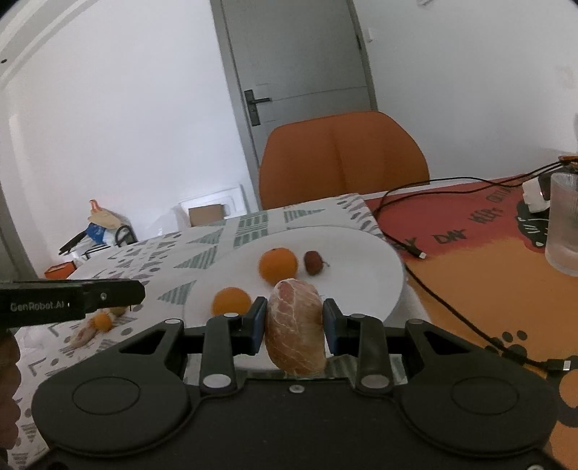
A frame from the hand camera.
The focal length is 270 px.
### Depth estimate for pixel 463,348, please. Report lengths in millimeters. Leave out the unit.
65

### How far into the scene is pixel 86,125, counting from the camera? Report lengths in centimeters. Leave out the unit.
141.5

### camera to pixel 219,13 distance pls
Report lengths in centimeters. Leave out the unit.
119.9

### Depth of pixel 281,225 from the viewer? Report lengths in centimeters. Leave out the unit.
44.6

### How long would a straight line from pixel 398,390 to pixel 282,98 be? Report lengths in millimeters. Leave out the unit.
1693

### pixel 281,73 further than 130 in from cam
No

